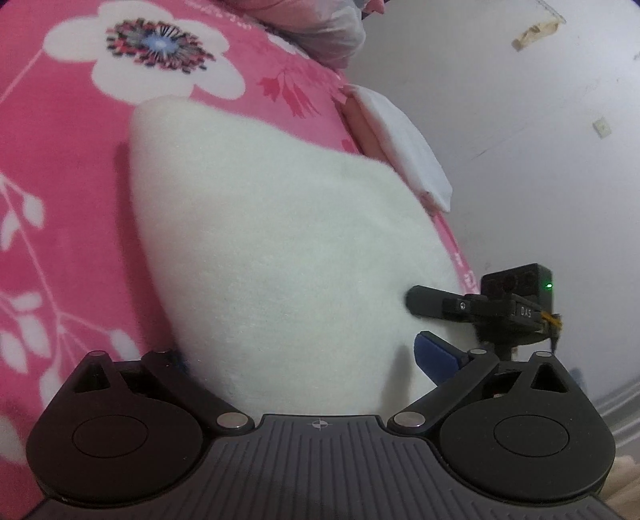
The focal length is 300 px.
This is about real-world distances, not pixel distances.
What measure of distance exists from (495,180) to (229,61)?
124.5 cm

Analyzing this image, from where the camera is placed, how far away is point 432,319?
0.195m

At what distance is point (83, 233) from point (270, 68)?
40.1cm

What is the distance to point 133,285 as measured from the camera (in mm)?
126

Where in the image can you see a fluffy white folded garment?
(280, 240)

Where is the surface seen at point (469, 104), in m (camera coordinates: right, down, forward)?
(0.711, -0.769, 1.184)

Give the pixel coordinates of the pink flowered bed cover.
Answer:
(60,168)

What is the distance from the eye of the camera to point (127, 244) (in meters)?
0.132

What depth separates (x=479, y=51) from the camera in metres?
1.099

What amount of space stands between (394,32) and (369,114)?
56.88 inches

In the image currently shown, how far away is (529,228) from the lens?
108.6cm

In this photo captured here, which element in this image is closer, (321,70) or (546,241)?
(321,70)

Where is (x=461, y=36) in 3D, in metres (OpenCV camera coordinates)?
(0.744, -1.215, 1.133)

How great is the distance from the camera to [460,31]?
1132 millimetres

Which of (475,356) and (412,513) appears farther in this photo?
(475,356)

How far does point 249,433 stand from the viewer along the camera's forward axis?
58 millimetres

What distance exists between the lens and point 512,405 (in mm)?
60

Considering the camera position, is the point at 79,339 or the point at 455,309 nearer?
the point at 79,339

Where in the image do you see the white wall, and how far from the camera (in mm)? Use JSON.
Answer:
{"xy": [520, 160], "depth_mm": 1079}

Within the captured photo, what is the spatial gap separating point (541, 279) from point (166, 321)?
31.2cm
